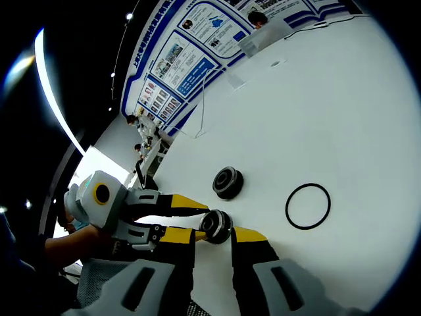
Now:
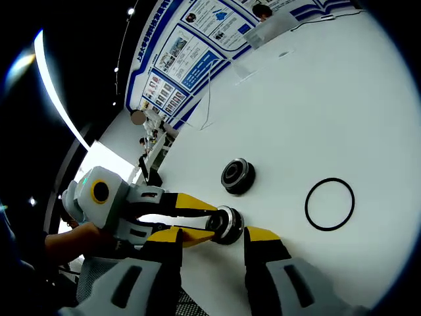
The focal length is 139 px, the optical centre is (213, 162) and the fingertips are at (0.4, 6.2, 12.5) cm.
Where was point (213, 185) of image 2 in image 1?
[206, 190]
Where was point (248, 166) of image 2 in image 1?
[236, 173]
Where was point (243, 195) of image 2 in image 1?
[232, 200]
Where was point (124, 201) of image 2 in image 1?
[123, 203]
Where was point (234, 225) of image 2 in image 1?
[224, 226]
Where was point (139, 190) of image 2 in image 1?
[136, 193]
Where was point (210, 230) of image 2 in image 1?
[202, 230]
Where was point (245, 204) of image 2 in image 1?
[233, 207]
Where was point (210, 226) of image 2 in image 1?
[203, 227]
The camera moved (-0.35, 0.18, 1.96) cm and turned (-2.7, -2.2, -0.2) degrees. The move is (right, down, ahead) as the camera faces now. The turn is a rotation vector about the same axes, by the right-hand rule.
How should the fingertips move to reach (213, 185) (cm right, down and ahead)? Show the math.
Match in image 1: (206, 190)
Lens distortion: small
Corrected for the turn = (206, 190) rotated by (2.7, 2.2, 0.2) degrees = (211, 183)
Parallax in x = 211 − 213 = -2 px, too small to triangulate
Depth by eye ≈ 21.9 cm
Right of the camera = (x − centre x) × depth ÷ focal length = (213 − 213) × 21.9 ÷ 139 = 0.0 cm
Down from the camera = (y − centre y) × depth ÷ focal length = (185 − 162) × 21.9 ÷ 139 = 3.6 cm
Offset = (right, down, depth) − fingertips = (0.0, 3.6, 21.9) − (0.4, 6.2, 12.5) = (-0.4, -2.6, 9.4) cm
Is that point where the fingertips would close? no
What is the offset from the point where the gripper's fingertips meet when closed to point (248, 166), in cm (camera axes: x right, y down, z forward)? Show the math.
Match in image 1: (236, 173)
Lens distortion: small
Corrected for the turn = (236, 173) rotated by (2.7, 2.2, 0.2) degrees = (241, 167)
Parallax in x = 241 − 248 = -7 px, too small to triangulate
Depth by eye ≈ 15.5 cm
Right of the camera = (x − centre x) × depth ÷ focal length = (248 − 213) × 15.5 ÷ 139 = 3.9 cm
Down from the camera = (y − centre y) × depth ÷ focal length = (166 − 162) × 15.5 ÷ 139 = 0.4 cm
Offset = (right, down, depth) − fingertips = (3.9, 0.4, 15.5) − (0.4, 6.2, 12.5) = (3.5, -5.8, 3.0) cm
Is that point where the fingertips would close? no
